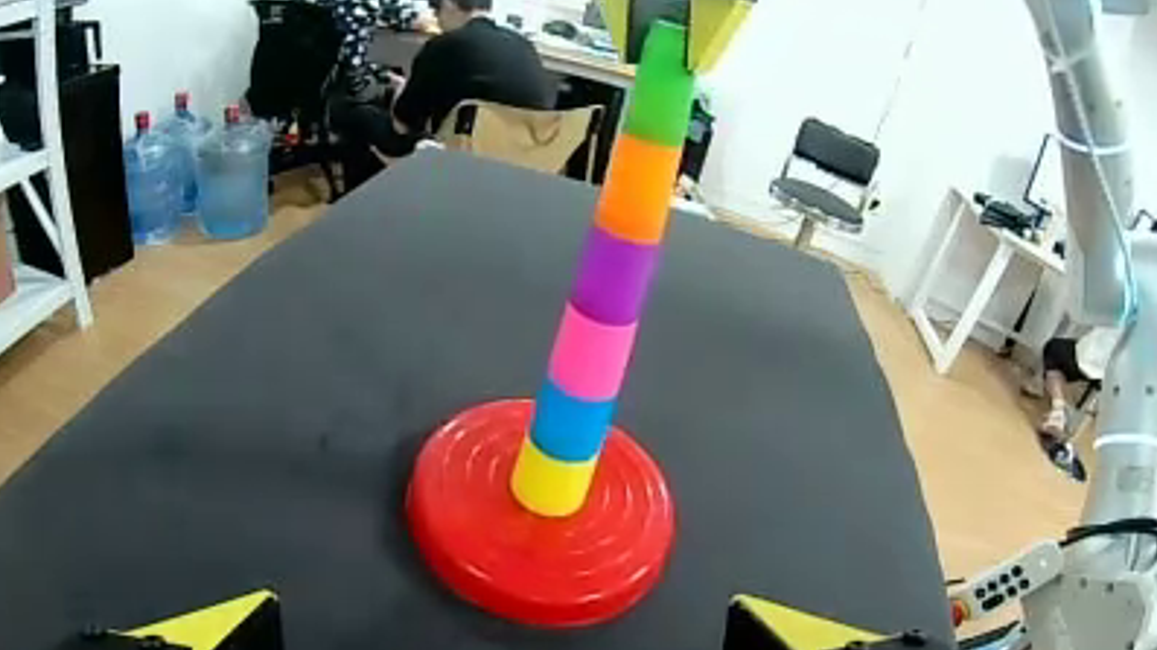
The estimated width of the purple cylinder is 0.033 m.
